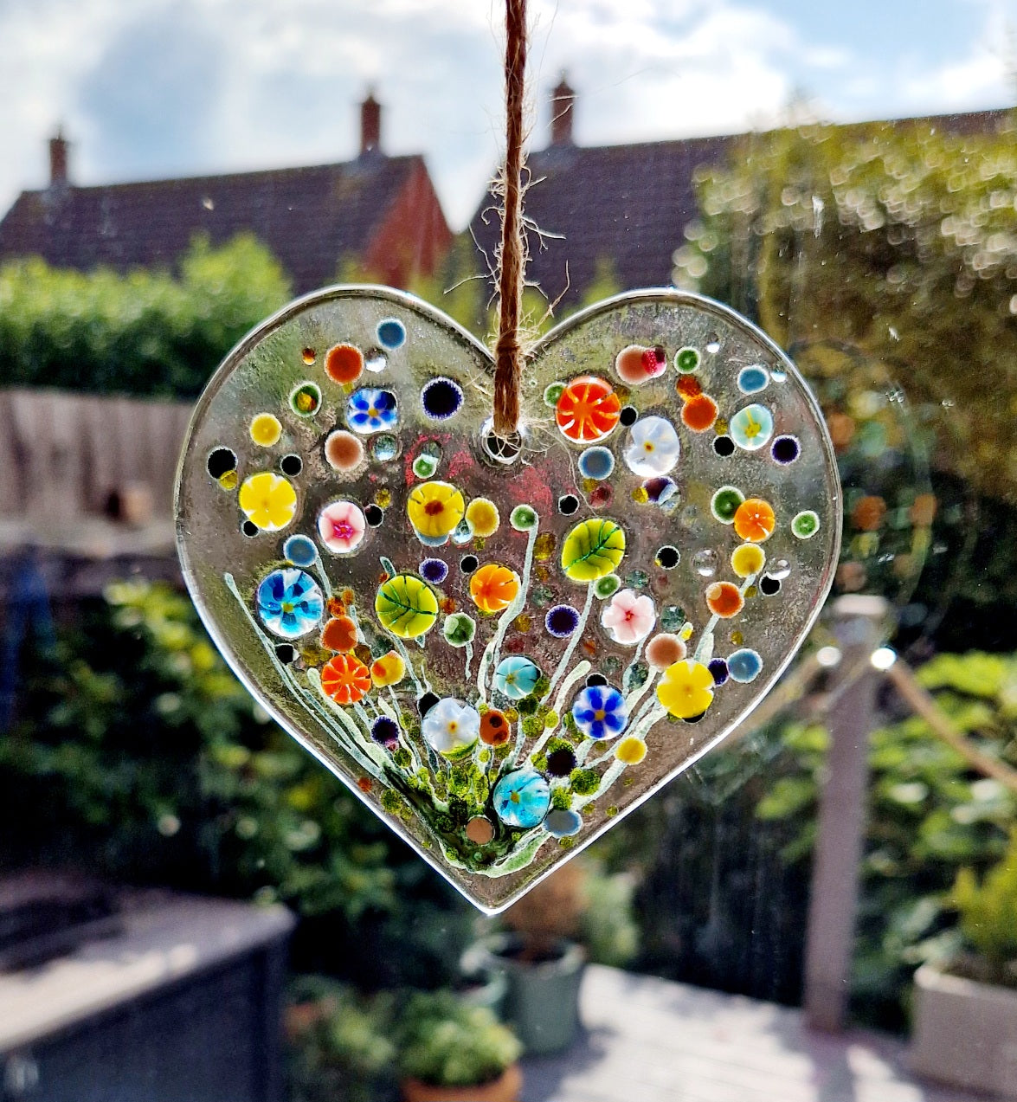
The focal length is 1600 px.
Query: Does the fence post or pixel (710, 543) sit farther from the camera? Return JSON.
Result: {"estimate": "fence post"}
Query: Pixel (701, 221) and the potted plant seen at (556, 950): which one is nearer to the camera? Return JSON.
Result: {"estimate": "pixel (701, 221)"}
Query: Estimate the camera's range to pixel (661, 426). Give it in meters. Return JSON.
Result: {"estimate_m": 2.79}
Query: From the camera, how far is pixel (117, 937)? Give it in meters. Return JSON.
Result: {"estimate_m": 4.60}
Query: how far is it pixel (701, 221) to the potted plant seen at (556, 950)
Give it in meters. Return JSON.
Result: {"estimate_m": 2.06}
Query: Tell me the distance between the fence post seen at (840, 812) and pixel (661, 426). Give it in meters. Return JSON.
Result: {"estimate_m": 1.57}
